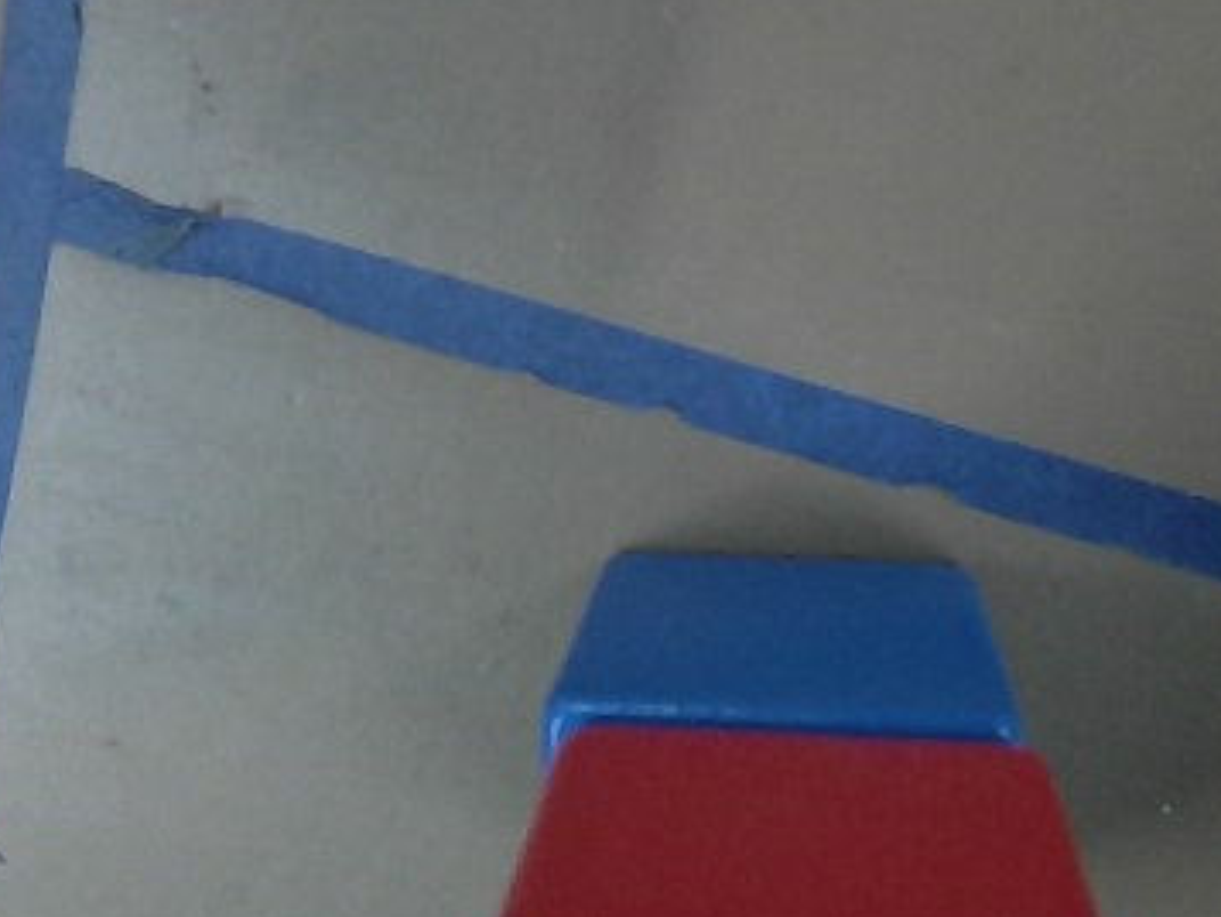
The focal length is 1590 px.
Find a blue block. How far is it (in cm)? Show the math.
Location: (767, 644)
Edge pixels: (569, 659), (993, 643)
Size in pixels = √((993 - 569)² + (659 - 643)²) = 424 px
True size ≈ 4.8 cm
Depth = focal length × true size / size in pixels = 1590 × 4.8 / 424 = 18.0 cm
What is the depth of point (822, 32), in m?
0.19
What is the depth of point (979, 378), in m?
0.20
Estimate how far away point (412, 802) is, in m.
0.22
